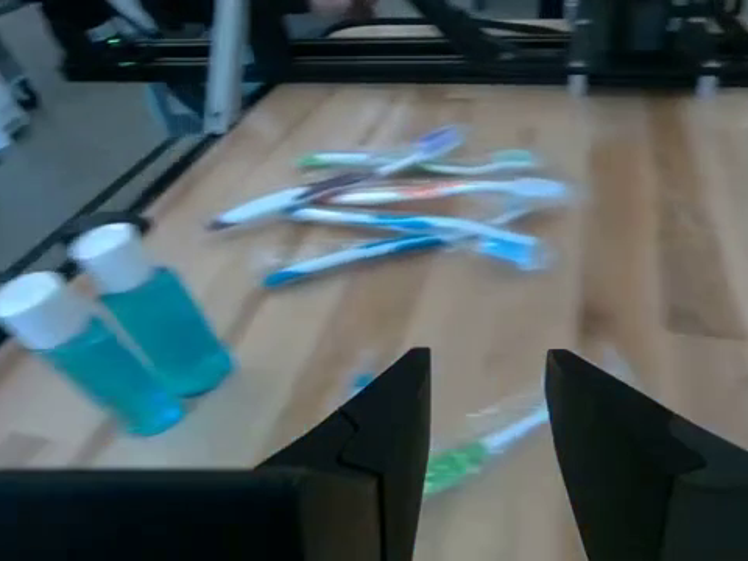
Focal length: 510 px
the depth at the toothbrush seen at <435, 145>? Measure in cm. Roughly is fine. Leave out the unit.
36
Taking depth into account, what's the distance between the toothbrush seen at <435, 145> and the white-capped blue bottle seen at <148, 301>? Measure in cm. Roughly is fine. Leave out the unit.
22
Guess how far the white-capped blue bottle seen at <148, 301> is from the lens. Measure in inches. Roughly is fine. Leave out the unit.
8
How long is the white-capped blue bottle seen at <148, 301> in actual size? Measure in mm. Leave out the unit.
92
